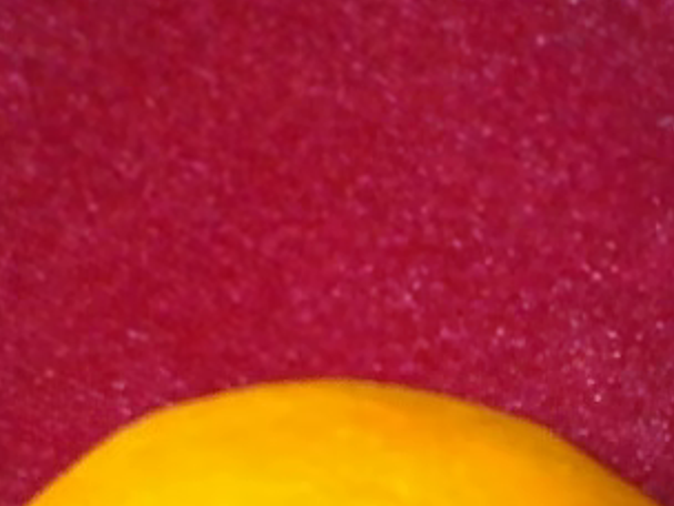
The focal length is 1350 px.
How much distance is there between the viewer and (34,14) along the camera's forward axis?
13.1 cm

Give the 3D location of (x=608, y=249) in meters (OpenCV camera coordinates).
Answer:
(0.027, 0.000, 0.135)

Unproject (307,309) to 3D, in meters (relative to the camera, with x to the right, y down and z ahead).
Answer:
(-0.003, 0.006, 0.135)

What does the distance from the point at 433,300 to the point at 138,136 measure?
0.109ft

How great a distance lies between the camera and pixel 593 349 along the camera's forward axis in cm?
13.7

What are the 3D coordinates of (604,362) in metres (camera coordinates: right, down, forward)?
(0.027, 0.011, 0.137)

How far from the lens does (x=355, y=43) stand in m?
0.132

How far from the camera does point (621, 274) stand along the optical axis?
13.6cm

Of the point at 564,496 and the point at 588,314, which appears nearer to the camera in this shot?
the point at 564,496

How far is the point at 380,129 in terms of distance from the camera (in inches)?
5.23

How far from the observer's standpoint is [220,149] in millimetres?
133

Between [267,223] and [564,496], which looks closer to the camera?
[564,496]

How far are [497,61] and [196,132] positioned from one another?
1.18 inches

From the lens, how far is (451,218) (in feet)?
0.441

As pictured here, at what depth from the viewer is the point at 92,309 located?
135mm

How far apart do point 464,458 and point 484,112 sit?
0.052 metres

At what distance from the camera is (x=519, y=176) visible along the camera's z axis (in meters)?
0.134

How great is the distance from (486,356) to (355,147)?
2.5cm

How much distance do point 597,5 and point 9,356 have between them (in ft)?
0.220

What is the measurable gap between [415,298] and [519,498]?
1.98 inches

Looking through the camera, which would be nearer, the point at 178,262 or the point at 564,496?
the point at 564,496
